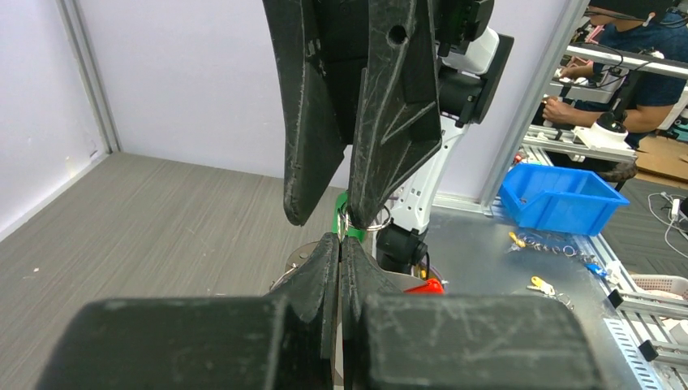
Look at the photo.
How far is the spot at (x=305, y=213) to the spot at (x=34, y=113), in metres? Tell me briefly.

I get 0.863 metres.

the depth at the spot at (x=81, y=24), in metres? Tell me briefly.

Maybe 0.768 metres.

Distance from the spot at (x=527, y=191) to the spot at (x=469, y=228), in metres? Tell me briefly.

About 0.240 metres, straight-line.

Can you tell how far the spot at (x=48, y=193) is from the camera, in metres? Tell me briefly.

0.772 metres.

